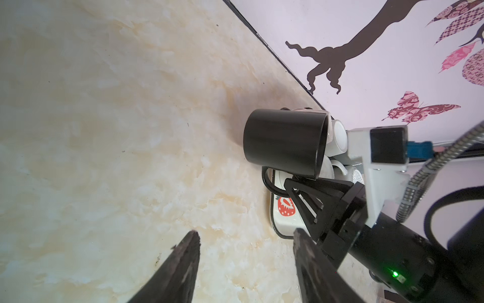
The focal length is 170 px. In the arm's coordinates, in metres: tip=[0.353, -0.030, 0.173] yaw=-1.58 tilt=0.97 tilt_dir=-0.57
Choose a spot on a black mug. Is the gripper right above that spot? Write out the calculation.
Black mug: at (283, 141)
Where the gripper would land: (165, 220)
Gap right in the image ≈ 0.104 m
Gap up in the image ≈ 0.090 m
Image right, in the arm's axes = (cos(yaw), sin(yaw)) = (cos(-1.58), sin(-1.58)) = (-0.009, -1.000)
Image up, in the arm's axes = (-sin(yaw), cos(yaw)) = (1.000, -0.009)
Move = gap right · image right + gap up · image up = 0.104 · (-0.009, -1.000) + 0.090 · (1.000, -0.009) = (0.089, -0.105) m
New position = tip + move = (0.353, -0.030) + (0.089, -0.105) = (0.442, -0.135) m
Distance to move = √(0.089² + (-0.105)²) = 0.138 m
Lined up (within 0.02 m)? 0.138 ≥ 0.02, so no
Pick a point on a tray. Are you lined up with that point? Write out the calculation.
Tray: at (284, 224)
Where the gripper would land: (165, 220)
Gap right in the image ≈ 0.233 m
Gap up in the image ≈ -0.020 m
Image right, in the arm's axes = (cos(yaw), sin(yaw)) = (cos(-1.58), sin(-1.58)) = (-0.009, -1.000)
Image up, in the arm's axes = (-sin(yaw), cos(yaw)) = (1.000, -0.009)
Move = gap right · image right + gap up · image up = 0.233 · (-0.009, -1.000) + (-0.020) · (1.000, -0.009) = (-0.022, -0.233) m
New position = tip + move = (0.353, -0.030) + (-0.022, -0.233) = (0.331, -0.263) m
Distance to move = √((-0.022)² + (-0.233)²) = 0.234 m
Lined up (within 0.02 m)? 0.234 ≥ 0.02, so no
